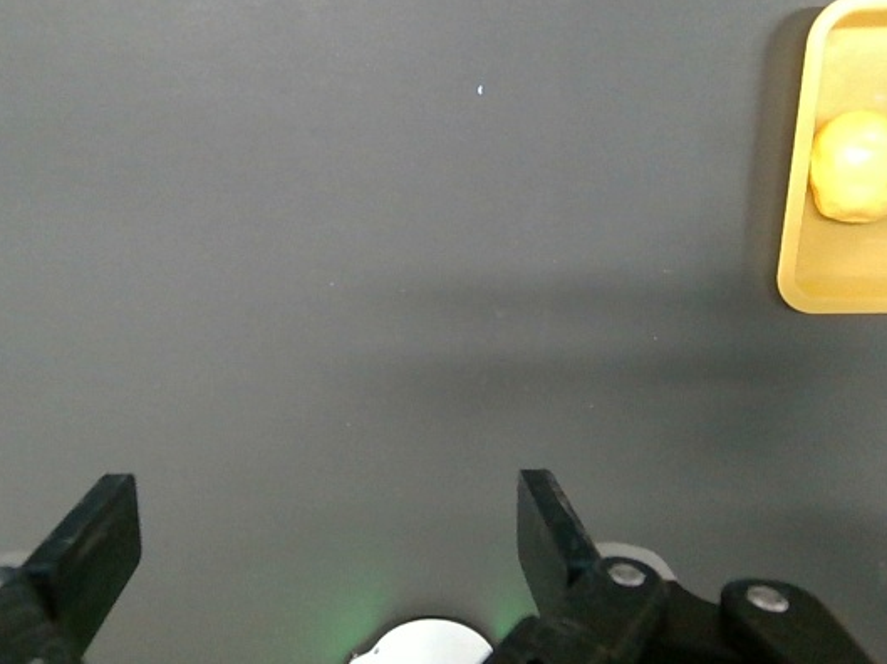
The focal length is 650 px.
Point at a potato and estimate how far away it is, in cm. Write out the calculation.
Pixel: (855, 165)
Edge pixels: (855, 111), (855, 222)
Span in pixels = 222 - 111 = 111 px
Actual span ≈ 9.1 cm
Depth = focal length × actual span / span in pixels = 650 × 9.1 / 111 = 53.3 cm
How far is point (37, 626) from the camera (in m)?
0.089
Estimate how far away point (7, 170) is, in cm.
60.7
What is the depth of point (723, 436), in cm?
63.5
